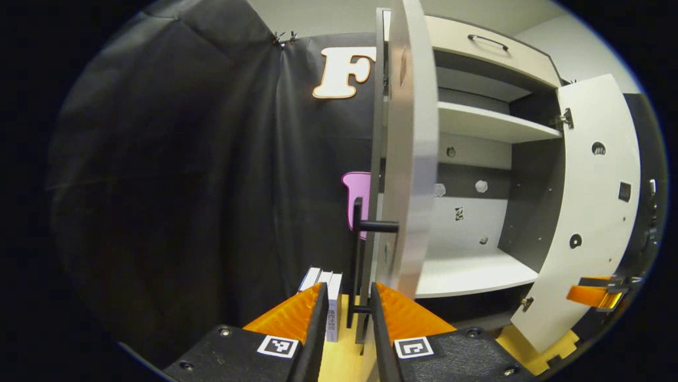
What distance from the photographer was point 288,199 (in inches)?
33.08

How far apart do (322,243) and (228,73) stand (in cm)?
78.2

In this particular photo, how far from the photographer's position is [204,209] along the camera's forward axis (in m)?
0.47

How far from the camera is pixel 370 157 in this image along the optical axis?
0.76 m

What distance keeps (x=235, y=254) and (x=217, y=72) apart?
65.4 cm

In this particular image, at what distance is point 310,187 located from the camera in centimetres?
81.9

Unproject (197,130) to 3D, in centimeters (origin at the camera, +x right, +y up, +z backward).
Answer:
(-36.0, 17.2, -41.9)

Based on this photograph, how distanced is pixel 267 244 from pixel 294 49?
1.01 meters

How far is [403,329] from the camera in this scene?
77mm

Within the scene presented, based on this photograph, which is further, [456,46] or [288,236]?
[288,236]

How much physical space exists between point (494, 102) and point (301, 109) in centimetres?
74.2

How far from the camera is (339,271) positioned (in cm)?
83.8

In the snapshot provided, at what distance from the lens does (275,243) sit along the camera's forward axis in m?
0.84

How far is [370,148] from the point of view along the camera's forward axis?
2.494 feet

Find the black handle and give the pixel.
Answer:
(357, 251)

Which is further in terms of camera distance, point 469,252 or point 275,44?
point 275,44

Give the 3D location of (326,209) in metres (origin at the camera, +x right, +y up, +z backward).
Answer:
(-0.048, -0.080, -0.817)

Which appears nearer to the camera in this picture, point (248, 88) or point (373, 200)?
point (373, 200)
